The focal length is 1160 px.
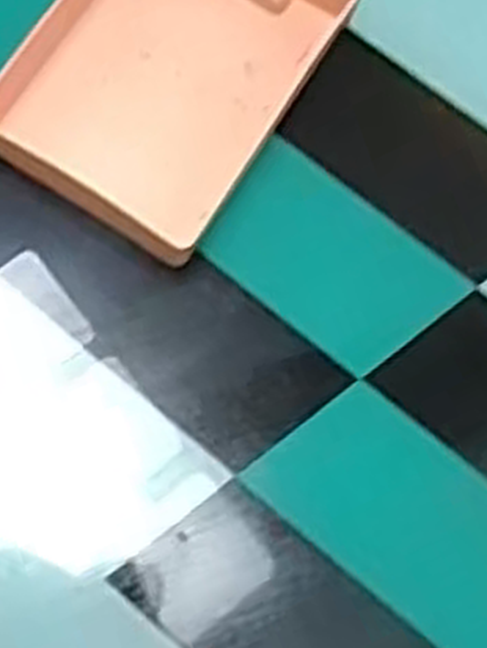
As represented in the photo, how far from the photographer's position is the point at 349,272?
54.4cm

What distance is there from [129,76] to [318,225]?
0.373 ft

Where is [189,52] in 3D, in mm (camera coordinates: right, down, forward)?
(-26, -131, 550)

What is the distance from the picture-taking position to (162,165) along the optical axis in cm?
54.6

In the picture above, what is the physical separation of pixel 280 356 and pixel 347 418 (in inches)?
1.59

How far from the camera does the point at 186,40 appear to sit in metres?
0.549

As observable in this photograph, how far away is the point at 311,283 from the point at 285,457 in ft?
0.263

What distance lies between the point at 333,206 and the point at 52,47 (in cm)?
15.1

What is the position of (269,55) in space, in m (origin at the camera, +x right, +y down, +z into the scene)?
(0.013, -0.131, 0.561)

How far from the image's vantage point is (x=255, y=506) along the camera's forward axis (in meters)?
0.517

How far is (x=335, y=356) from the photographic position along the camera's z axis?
1.738 feet

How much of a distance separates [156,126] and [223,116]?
0.034 metres

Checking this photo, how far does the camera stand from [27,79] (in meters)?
0.515

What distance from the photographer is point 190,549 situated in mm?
512

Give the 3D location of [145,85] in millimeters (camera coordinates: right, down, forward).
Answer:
(-46, -113, 544)

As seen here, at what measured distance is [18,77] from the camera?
1.671 ft

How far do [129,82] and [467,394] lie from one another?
212 millimetres

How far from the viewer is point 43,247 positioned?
52.9cm
